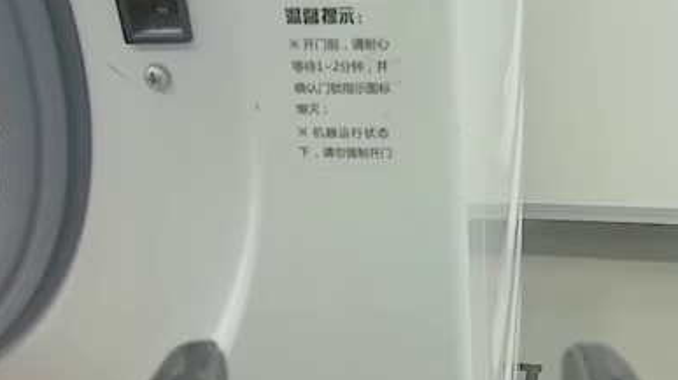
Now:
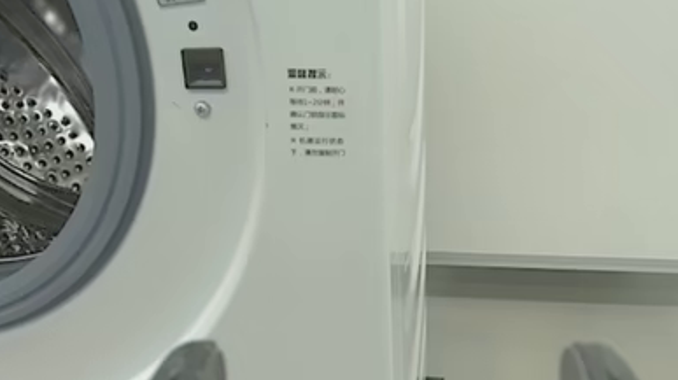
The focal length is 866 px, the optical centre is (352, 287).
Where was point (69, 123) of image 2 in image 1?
hidden
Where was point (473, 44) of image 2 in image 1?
out of view
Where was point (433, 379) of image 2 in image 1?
[528, 366]
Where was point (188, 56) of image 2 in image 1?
out of view
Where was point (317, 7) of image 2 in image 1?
out of view
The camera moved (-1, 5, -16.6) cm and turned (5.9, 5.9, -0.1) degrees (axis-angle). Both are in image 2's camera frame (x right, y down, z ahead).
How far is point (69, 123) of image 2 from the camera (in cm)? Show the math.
Same point in image 1: hidden, so can't triangulate
Estimated depth ≈ 78.2 cm
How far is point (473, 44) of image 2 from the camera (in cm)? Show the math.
Same point in image 1: out of view, so can't triangulate
Estimated depth ≈ 93.5 cm
